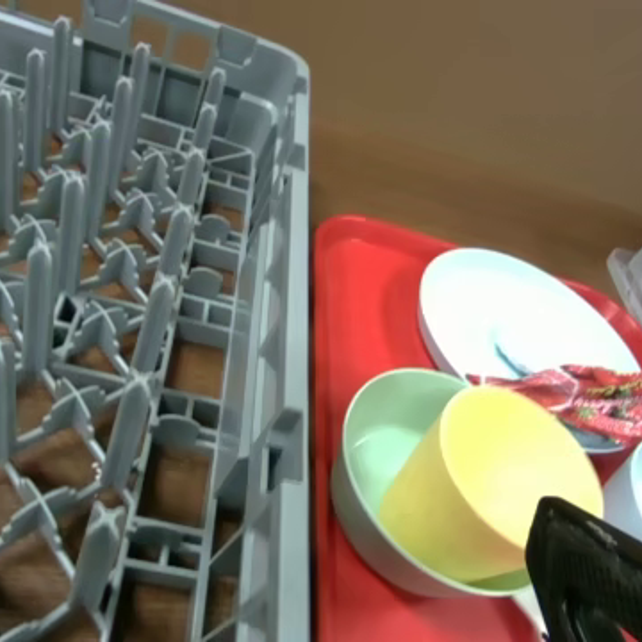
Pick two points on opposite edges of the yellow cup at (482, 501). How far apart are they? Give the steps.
Physical size ≈ 9.1 cm
Edges: (421, 563), (561, 423)
Size in pixels = √((561 − 421)² + (563 − 423)²) = 198 px
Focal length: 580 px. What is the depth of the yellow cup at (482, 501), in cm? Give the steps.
Distance = focal length × physical size / size in pixels = 580 × 9.1 / 198 = 26.7 cm
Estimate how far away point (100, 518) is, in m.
0.172
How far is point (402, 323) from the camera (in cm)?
41.9
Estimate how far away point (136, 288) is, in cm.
34.0
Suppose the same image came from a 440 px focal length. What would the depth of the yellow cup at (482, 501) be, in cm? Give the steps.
Distance = focal length × physical size / size in pixels = 440 × 9.1 / 198 = 20.2 cm
